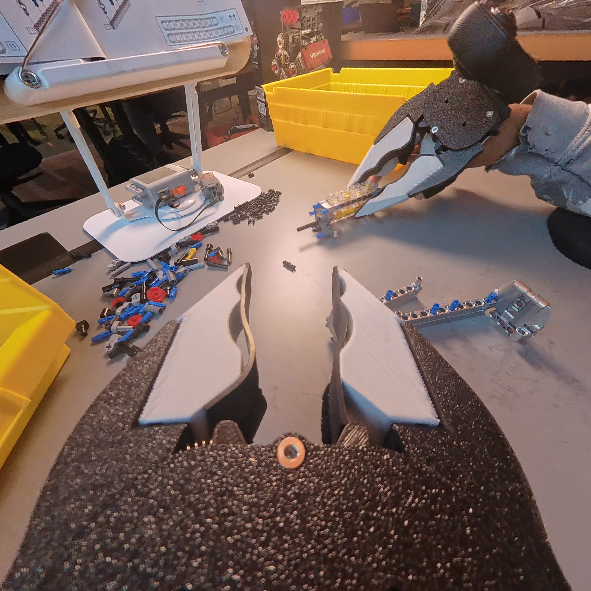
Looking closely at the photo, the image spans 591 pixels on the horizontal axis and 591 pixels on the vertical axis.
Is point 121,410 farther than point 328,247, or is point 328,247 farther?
point 328,247

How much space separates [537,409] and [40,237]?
0.566m

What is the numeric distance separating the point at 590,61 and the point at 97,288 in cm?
78.7

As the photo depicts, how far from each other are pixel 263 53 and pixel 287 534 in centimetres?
70.4

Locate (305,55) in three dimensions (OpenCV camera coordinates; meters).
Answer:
(0.022, -0.514, 0.531)

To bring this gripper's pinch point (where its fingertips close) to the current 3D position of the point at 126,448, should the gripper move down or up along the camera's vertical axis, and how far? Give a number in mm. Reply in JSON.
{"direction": "down", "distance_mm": 49}

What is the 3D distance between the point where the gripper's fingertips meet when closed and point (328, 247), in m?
0.150

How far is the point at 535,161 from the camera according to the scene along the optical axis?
26.2cm

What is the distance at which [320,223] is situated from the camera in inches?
11.52

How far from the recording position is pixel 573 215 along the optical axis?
0.883 feet

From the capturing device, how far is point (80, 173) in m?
2.362

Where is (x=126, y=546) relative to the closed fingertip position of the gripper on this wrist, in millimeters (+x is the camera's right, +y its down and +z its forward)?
(-27, 55, -113)

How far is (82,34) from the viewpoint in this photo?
0.659ft

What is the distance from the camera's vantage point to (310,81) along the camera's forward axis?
52.9 centimetres

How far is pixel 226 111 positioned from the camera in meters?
1.913

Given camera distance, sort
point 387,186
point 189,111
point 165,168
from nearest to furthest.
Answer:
point 387,186, point 189,111, point 165,168

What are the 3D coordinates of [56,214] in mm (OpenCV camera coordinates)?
(-373, -127, 388)

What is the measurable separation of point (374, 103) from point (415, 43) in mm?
291

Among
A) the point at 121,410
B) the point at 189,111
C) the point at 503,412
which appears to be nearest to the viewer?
the point at 121,410

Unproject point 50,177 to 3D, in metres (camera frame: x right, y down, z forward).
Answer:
(-2.306, -1.111, 2.333)

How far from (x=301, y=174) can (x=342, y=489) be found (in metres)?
0.457

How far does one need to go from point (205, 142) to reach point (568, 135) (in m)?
2.319

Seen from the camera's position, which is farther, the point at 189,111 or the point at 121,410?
the point at 189,111

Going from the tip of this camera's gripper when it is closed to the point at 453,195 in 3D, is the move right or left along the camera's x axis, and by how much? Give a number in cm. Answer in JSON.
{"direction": "right", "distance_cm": 22.4}

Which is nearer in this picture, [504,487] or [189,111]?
[504,487]

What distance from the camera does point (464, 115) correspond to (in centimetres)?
23.6

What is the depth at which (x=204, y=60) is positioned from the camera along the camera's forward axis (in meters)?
0.268
